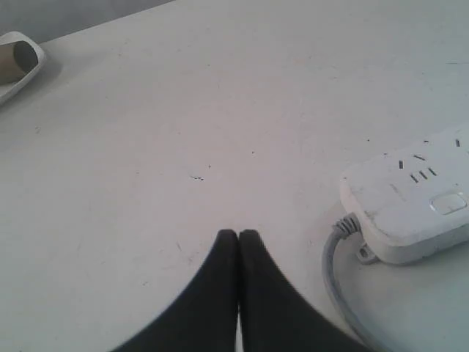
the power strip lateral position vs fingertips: right: 9.7 centimeters
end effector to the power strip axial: 7.9 centimeters
